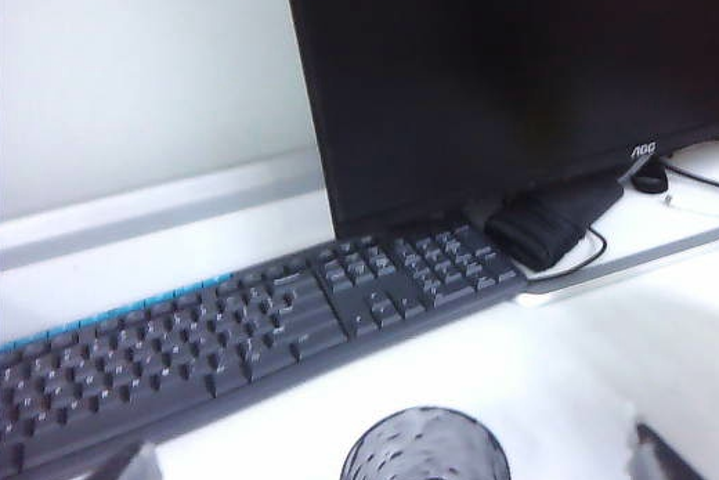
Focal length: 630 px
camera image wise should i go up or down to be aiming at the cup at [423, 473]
Down
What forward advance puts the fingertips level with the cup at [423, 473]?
16.3 centimetres
